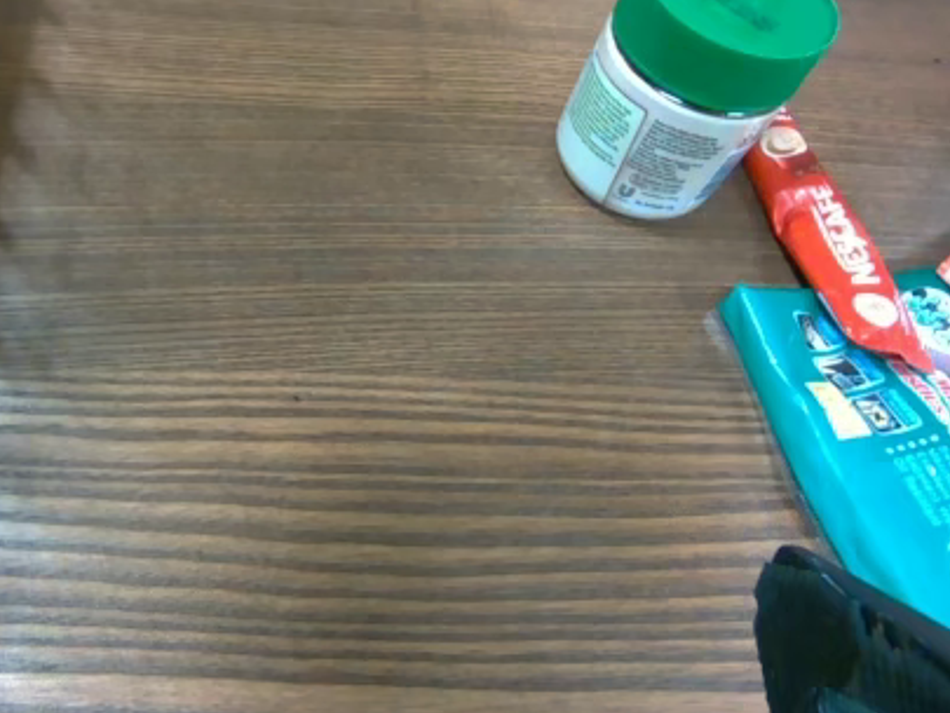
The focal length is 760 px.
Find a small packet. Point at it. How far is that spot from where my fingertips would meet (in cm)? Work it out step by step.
Where the fingertips would meet: at (364, 591), depth: about 9.5 cm
Small packet: at (819, 228), depth: about 28.7 cm
Ahead = object depth - fingertip depth = 28.7 - 9.5 = 19.2 cm
Right of the fingertips: about 17.1 cm
Down from the fingertips: about -6.9 cm
Total distance = sqrt(ahead^2 + right^2 + down^2) = sqrt(19.2^2 + 17.1^2 + (-6.9)^2) = 26.6 cm
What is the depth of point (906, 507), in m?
0.231
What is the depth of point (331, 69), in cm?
31.7
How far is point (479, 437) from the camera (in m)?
0.244
